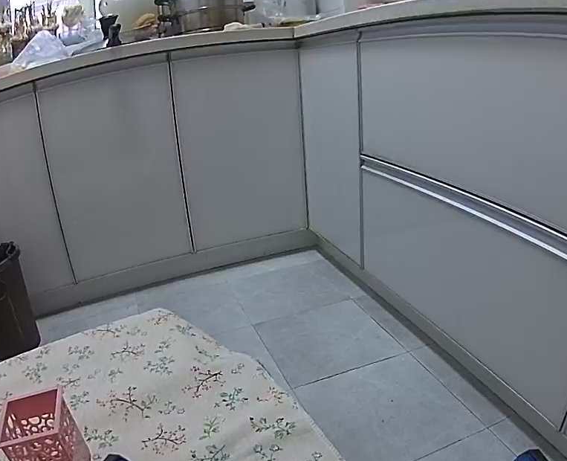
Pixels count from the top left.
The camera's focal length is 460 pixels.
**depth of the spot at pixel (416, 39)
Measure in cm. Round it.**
85

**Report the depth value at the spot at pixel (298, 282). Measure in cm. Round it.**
142

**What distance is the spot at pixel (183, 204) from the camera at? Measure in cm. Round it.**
144

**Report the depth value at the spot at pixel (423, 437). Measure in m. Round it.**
0.77

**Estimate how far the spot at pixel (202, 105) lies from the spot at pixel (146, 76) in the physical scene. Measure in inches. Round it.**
8

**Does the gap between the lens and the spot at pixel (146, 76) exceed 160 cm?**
no

